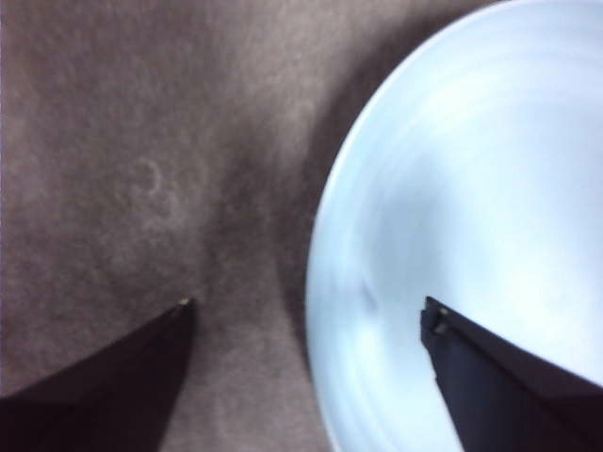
[request] depth check: the spot at pixel <257, 39> vs the spot at pixel <57, 404>, which is farther
[reply] spot at pixel <257, 39>
[request] the depth at the spot at pixel <96, 44>? [cm]
[reply] 13.1
[request] Depth reading at the spot at pixel <497, 204>? [cm]
[reply] 15.2
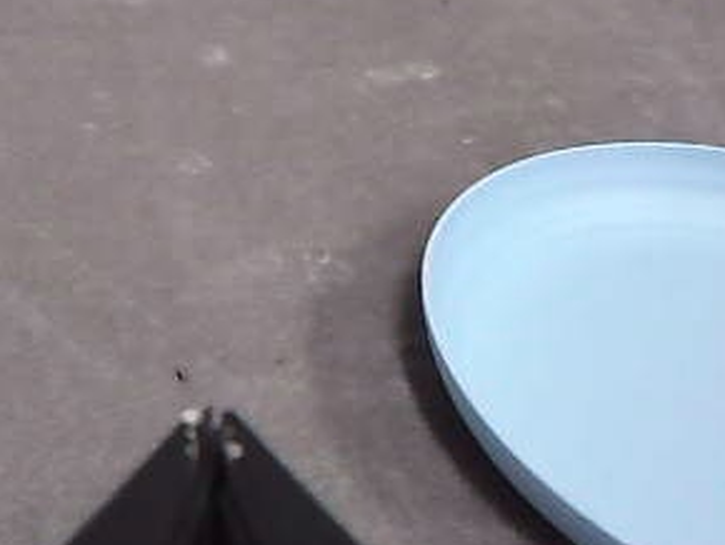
[request] depth check: the spot at pixel <391, 8> vs the spot at pixel <513, 456>, which is farther
[reply] spot at pixel <391, 8>
[request] the depth at the spot at pixel <341, 493>? [cm]
[reply] 27.9
[request] Depth reading at the spot at pixel <43, 393>? [cm]
[reply] 28.8
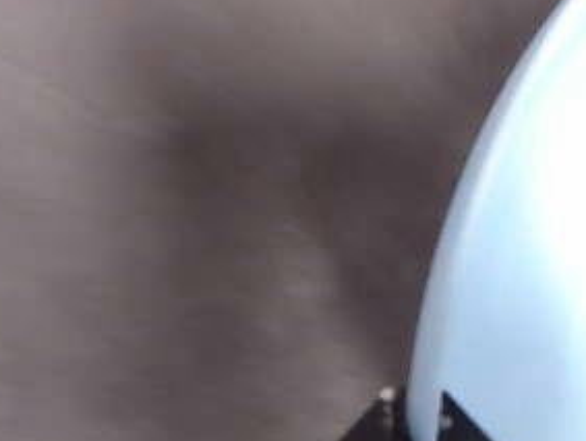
[request] the depth at the spot at pixel <514, 3>? [cm]
[reply] 33.4
[request] Depth reading at the spot at pixel <456, 435>? [cm]
[reply] 11.2
